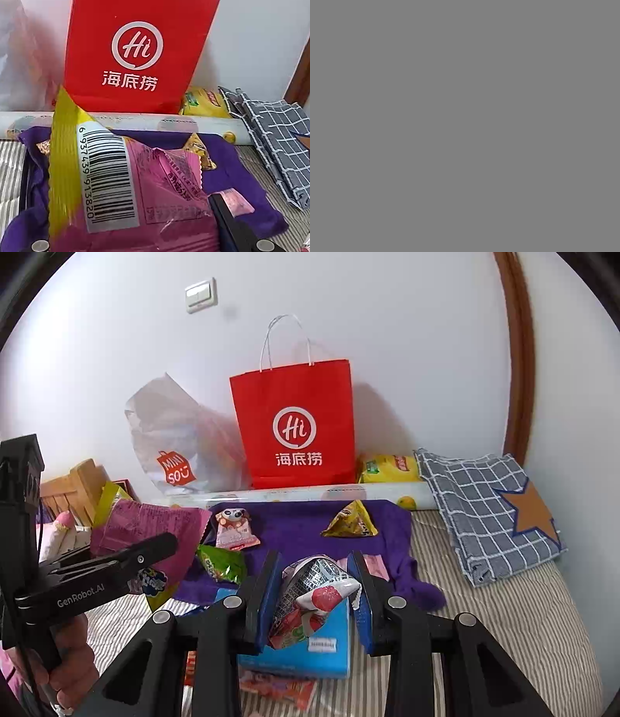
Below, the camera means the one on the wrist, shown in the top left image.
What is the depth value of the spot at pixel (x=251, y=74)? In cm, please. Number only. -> 64.6
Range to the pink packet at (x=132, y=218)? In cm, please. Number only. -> 6.9
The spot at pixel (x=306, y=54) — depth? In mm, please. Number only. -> 642
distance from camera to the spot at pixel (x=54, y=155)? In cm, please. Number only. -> 7.0
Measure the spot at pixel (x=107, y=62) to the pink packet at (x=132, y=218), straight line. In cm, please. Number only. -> 35.0
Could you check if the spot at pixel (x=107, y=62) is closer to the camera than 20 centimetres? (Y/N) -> N
